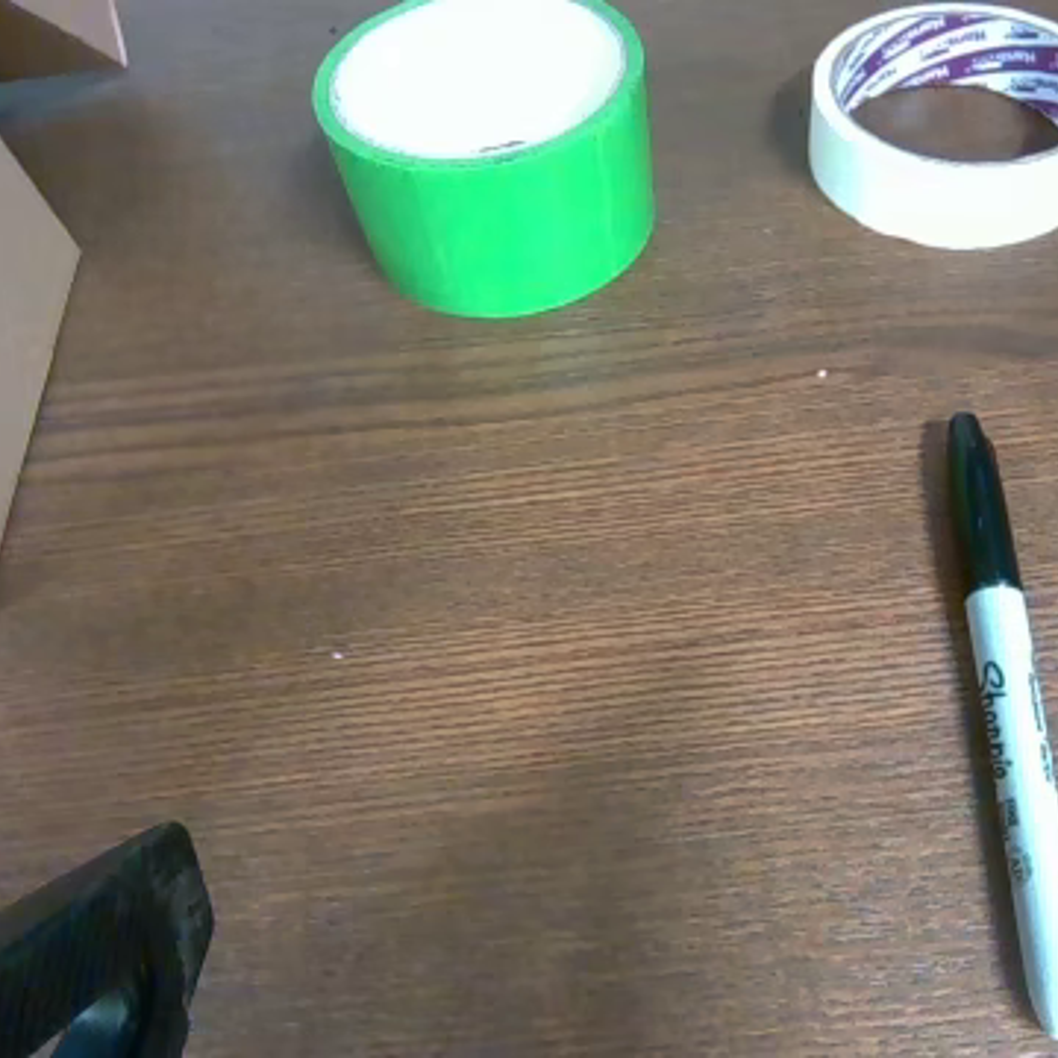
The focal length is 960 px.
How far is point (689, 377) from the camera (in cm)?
26.0
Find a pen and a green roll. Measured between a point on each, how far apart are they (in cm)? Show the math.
Pen: at (997, 606), depth: about 20.5 cm
Green roll: at (483, 98), depth: about 29.3 cm
Offset across the image: about 19.7 cm
Depth offset = 29.3 - 20.5 = 8.8 cm
Distance = sqrt(offset across the image^2 + depth offset^2) = sqrt(19.7^2 + 8.8^2) = 21.6 cm
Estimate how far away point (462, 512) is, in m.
0.24
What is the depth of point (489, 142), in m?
0.30
